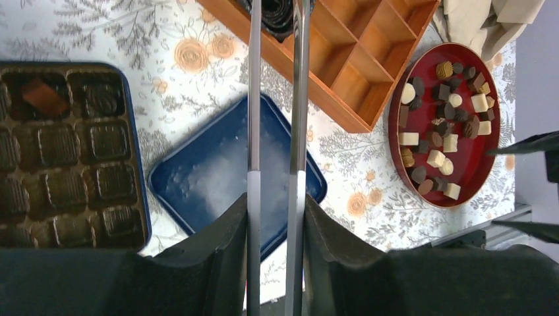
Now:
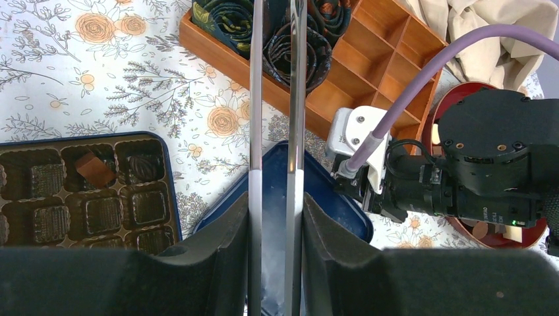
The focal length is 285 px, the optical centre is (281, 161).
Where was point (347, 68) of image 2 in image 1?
[330, 12]
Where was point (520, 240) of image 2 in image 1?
[456, 197]
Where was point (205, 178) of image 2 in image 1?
[170, 116]
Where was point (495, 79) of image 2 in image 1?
[475, 43]
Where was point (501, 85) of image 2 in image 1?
[480, 50]
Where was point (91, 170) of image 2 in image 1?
[40, 98]
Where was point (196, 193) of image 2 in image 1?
[160, 130]
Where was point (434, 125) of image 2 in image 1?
[407, 84]
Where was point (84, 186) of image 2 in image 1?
[33, 114]
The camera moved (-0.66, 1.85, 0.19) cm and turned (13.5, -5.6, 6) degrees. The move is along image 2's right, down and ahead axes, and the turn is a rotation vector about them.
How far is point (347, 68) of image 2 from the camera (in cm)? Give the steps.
Match in image 1: (330, 12)
Lens distortion: small
With the camera's turn undone = (330, 12) rotated by (-13.5, 5.6, -6) degrees = (342, 82)
Disparity in y = 82 − 68 = 14 px
Pixels from centre = 82 − 161 = -79 px
Depth = (focal length × move down − pixels from centre × move ahead) ÷ disparity = (285 × 1.85 − (-79) × 0.19) ÷ 14 = (527.25 − (-15.01)) ÷ 14 = 542.26 ÷ 14 = 38.7 cm
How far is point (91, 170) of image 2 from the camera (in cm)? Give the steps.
Match in image 1: (40, 98)
Lens distortion: small
With the camera's turn undone = (40, 98) rotated by (-13.5, 5.6, -6) degrees = (86, 190)
Disparity in y = 190 − 170 = 20 px
Pixels from centre = 190 − 161 = 29 px
Depth = (focal length × move down − pixels from centre × move ahead) ÷ disparity = (285 × 1.85 − 29 × 0.19) ÷ 20 = (527.25 − 5.51) ÷ 20 = 521.74 ÷ 20 = 26.1 cm
